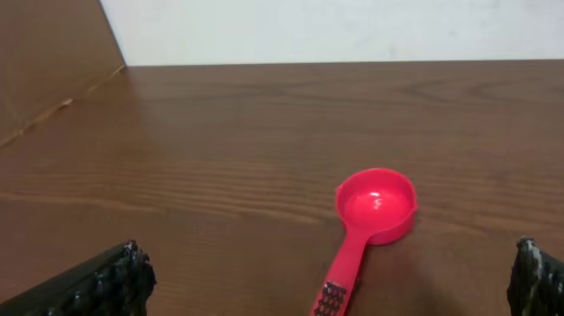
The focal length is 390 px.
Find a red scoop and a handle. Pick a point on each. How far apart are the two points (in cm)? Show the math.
Red scoop: pixel (376, 204), depth ≈ 32.6 cm
Handle: pixel (328, 307), depth ≈ 24.7 cm
Difference in the image plane ≈ 6.5 cm
Depth difference = 32.6 - 24.7 = 7.9 cm
Distance = sqrt(difference in the image plane^2 + depth difference^2) = sqrt(6.5^2 + 7.9^2) = 10.2 cm
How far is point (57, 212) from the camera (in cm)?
37.4
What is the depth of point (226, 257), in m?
0.306
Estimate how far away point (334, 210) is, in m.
0.340
